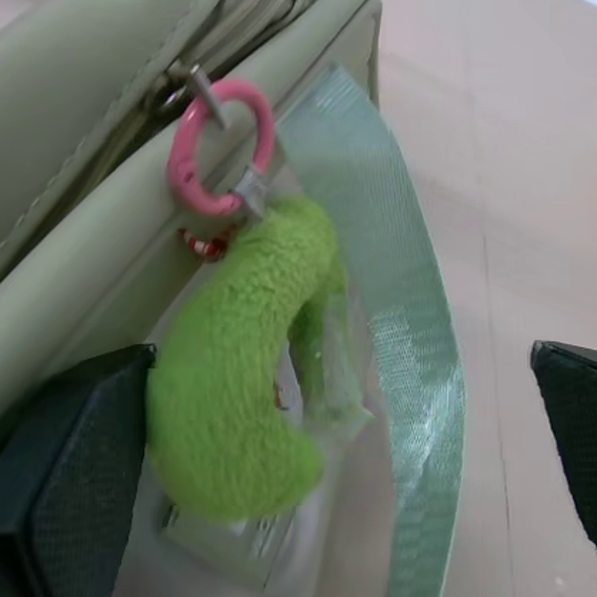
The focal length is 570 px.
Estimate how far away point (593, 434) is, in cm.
8.2
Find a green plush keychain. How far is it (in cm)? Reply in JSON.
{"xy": [230, 460], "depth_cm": 8.8}
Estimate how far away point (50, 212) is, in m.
0.094
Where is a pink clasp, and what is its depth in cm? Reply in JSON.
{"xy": [230, 89], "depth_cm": 9.1}
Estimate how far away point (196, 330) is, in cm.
8.9
